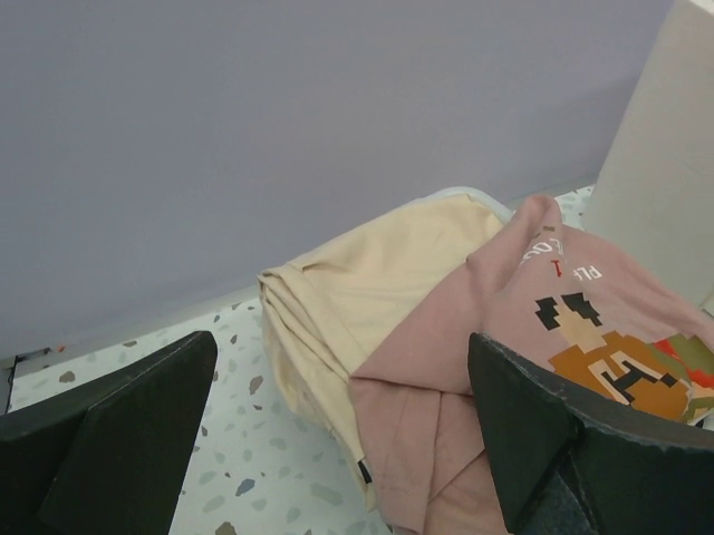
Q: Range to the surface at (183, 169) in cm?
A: 42.5 centimetres from the camera.
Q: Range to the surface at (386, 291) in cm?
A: 38.2 centimetres from the camera.
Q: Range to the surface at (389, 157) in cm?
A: 50.3 centimetres from the camera.
